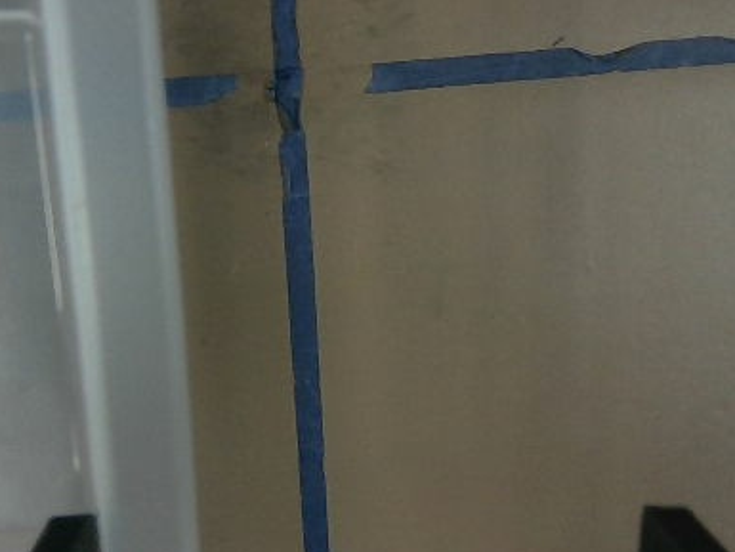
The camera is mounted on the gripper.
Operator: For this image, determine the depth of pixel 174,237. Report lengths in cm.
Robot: About 31.1 centimeters from the camera.
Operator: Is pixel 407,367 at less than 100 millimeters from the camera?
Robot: No.
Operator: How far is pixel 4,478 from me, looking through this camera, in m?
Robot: It's about 0.331 meters away.
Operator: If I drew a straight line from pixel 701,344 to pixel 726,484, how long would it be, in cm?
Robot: Around 6.6 centimeters, point to point.
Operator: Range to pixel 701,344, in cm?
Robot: 36.1 centimeters from the camera.
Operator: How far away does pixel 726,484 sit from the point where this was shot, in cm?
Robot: It's 38.5 centimeters away.
